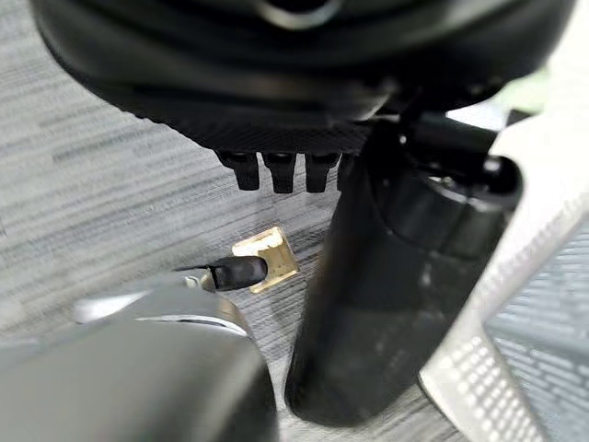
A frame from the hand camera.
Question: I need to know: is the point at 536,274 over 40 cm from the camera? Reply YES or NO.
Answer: NO

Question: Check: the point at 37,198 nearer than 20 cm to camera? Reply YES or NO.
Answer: NO

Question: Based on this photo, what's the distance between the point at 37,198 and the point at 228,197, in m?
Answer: Around 0.357 m.

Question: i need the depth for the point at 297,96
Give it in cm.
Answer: It's about 5.0 cm away.

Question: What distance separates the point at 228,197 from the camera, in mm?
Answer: The camera is 600 mm from the point at 228,197.

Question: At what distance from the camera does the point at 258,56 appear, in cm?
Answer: The camera is 4.5 cm from the point at 258,56.

